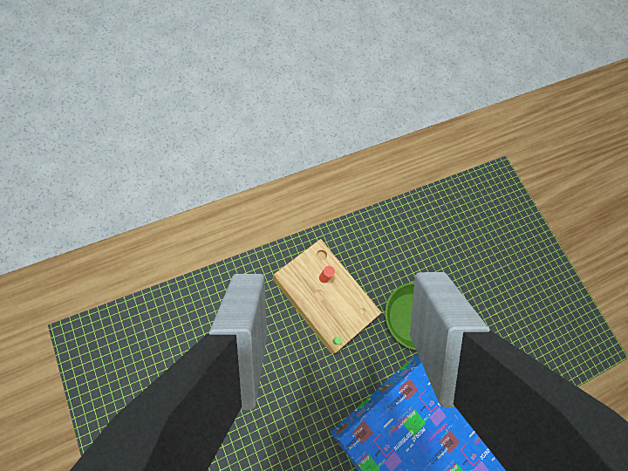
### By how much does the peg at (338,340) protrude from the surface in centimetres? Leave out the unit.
1.4

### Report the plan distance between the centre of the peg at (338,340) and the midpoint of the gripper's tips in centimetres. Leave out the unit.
6.3

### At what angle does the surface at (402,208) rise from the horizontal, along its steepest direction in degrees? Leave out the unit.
0

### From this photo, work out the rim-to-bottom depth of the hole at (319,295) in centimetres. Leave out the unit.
0.3

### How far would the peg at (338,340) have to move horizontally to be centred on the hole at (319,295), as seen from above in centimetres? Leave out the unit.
5.6

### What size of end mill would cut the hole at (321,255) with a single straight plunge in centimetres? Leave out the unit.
1.3

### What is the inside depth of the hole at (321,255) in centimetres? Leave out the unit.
0.8

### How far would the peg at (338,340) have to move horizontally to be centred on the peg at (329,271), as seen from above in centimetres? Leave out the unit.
7.5

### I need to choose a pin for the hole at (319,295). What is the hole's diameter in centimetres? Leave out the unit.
1.3

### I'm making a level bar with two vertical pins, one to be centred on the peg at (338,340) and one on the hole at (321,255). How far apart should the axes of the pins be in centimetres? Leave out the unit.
10.3

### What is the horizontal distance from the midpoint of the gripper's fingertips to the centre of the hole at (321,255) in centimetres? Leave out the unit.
12.0

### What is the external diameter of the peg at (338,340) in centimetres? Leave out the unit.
0.8

